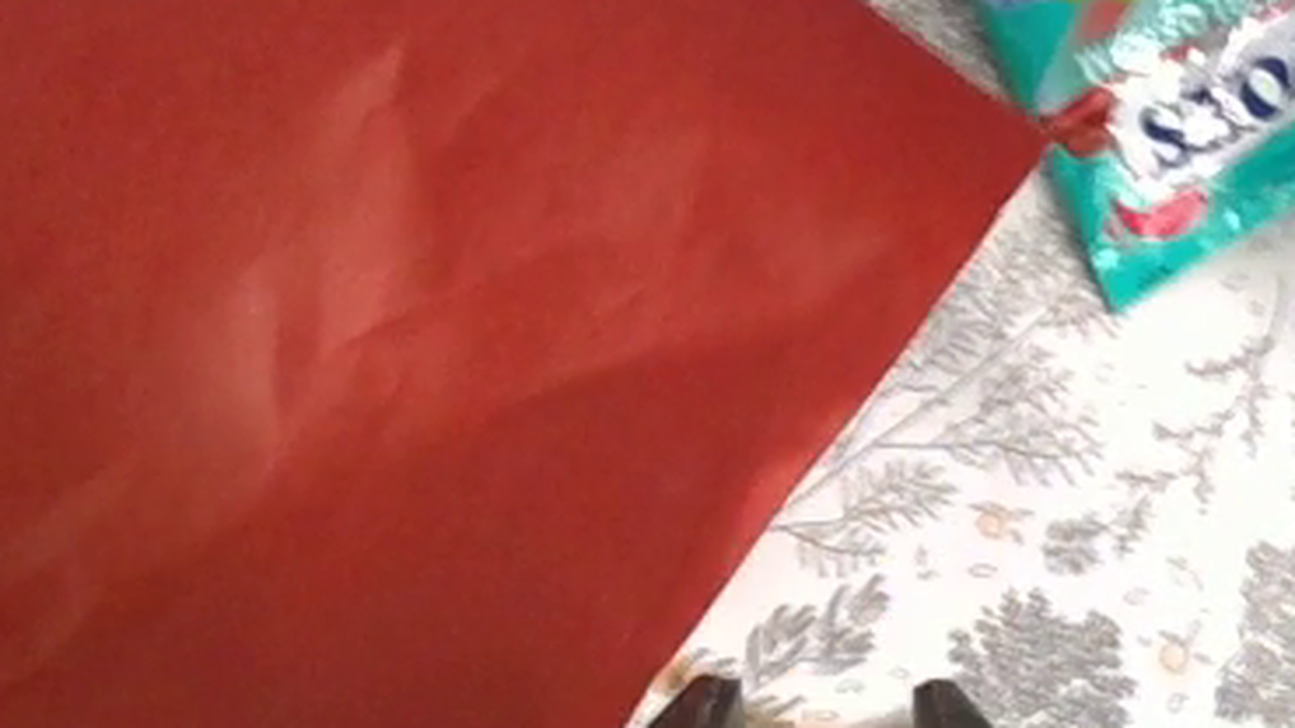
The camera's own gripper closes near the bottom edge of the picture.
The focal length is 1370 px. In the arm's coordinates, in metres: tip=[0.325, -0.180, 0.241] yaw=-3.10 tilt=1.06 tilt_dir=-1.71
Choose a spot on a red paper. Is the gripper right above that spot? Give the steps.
Red paper: pixel (327, 236)
Going straight down, the gripper lands at: (663, 711)
Error right in the picture ≈ -0.059 m
Error up in the picture ≈ 0.080 m
Picture right, in the arm's axes = (cos(yaw), sin(yaw)) = (cos(-3.10), sin(-3.10)) = (-0.999, -0.042)
Picture up, in the arm's axes = (-sin(yaw), cos(yaw)) = (0.042, -0.999)
Move = error right × picture right + error up × picture up = -0.059 × (-0.999, -0.042) + 0.080 × (0.042, -0.999) = (0.062, -0.077) m
New position = tip + move = (0.325, -0.180) + (0.062, -0.077) = (0.387, -0.257) m
Length of the move = √(0.062² + (-0.077)²) = 0.099 m
Lined up (within 0.02 m)? 0.099 ≥ 0.02, so no
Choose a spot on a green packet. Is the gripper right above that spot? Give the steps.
Green packet: pixel (1198, 50)
Going straight down, the gripper lands at: (663, 711)
Error right in the picture ≈ 0.183 m
Error up in the picture ≈ 0.206 m
Picture right, in the arm's axes = (cos(yaw), sin(yaw)) = (cos(-3.10), sin(-3.10)) = (-0.999, -0.042)
Picture up, in the arm's axes = (-sin(yaw), cos(yaw)) = (0.042, -0.999)
Move = error right × picture right + error up × picture up = 0.183 × (-0.999, -0.042) + 0.206 × (0.042, -0.999) = (-0.174, -0.213) m
New position = tip + move = (0.325, -0.180) + (-0.174, -0.213) = (0.151, -0.393) m
Length of the move = √((-0.174)² + (-0.213)²) = 0.275 m
Lined up (within 0.02 m)? 0.275 ≥ 0.02, so no
